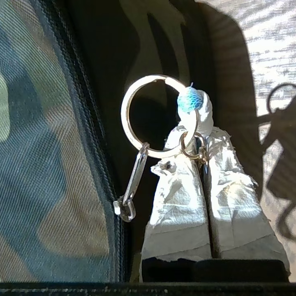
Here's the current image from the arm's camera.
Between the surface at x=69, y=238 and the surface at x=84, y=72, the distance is 3.2 inches.
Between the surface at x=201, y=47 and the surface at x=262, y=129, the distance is 3.3 inches.
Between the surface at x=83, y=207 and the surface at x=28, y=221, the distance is 1.6 inches.
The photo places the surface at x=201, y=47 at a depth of 8.0 inches.
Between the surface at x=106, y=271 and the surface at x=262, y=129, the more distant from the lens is the surface at x=262, y=129.
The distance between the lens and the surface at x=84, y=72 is 4.2 inches.
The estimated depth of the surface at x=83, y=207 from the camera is 5.0 inches.
